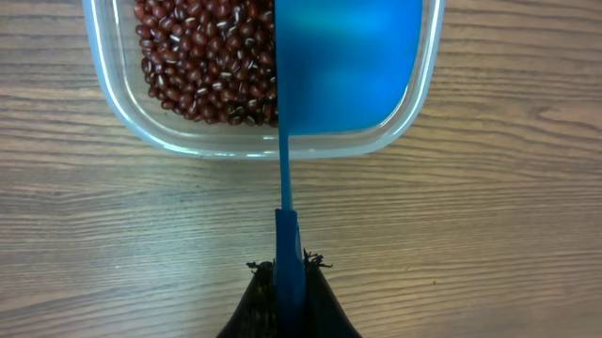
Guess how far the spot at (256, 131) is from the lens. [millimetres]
Close to 175 millimetres.
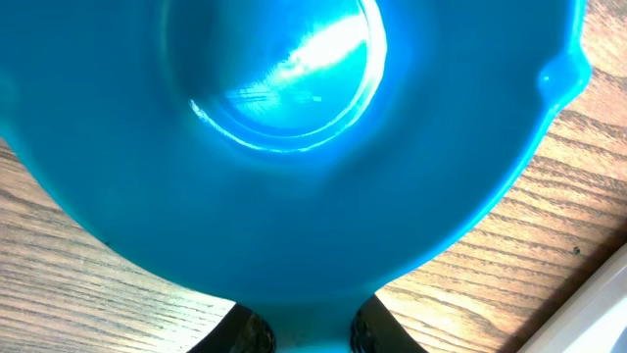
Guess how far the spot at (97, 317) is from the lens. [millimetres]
Close to 116 millimetres.
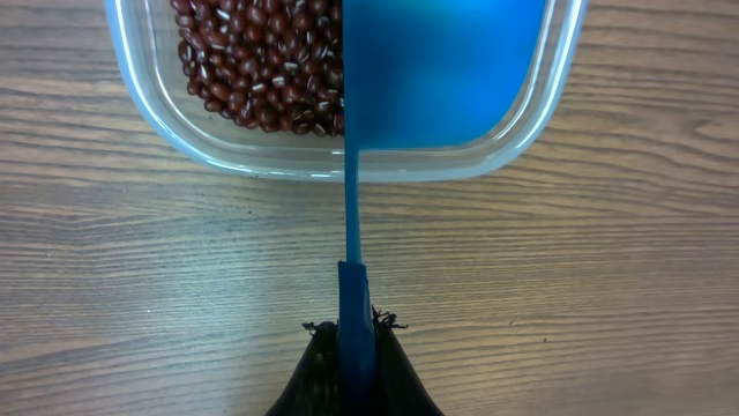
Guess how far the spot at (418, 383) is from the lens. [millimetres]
Close to 64 millimetres.
